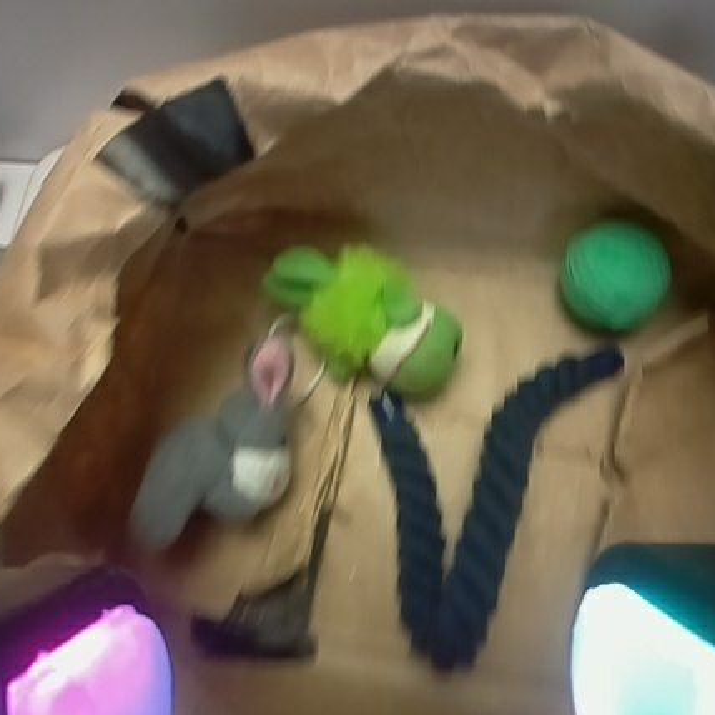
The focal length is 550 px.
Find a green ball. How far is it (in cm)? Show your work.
Position in the image: (616, 270)
Opposite edges: (565, 263), (667, 290)
Size in the image = √((667 - 565)² + (290 - 263)²) = 106 px
Physical size ≈ 4.0 cm
Distance from the camera = focal length · physical size / size in the image = 550 · 4.0 / 106 = 20.8 cm
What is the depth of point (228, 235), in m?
0.247
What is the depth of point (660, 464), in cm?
21.4
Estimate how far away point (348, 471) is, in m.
0.224
